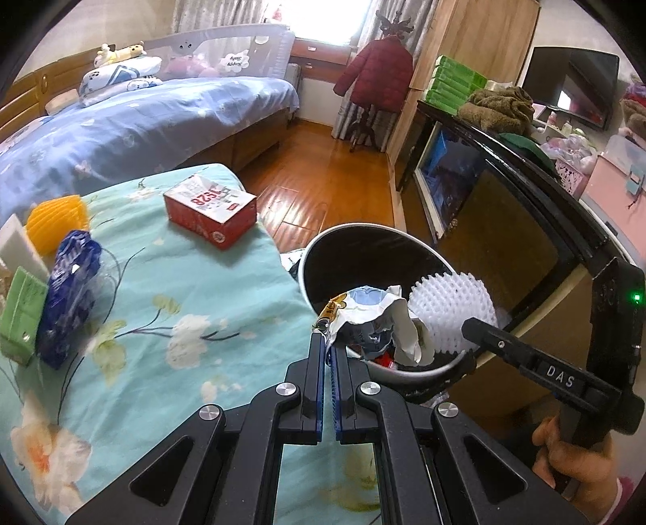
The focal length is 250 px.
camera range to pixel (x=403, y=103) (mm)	1558
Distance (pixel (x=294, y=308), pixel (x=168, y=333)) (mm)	94
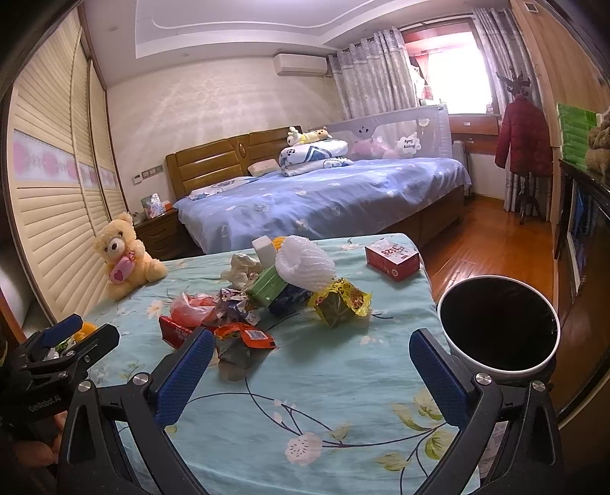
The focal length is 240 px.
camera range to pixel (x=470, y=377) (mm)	62
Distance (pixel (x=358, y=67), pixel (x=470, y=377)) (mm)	3354
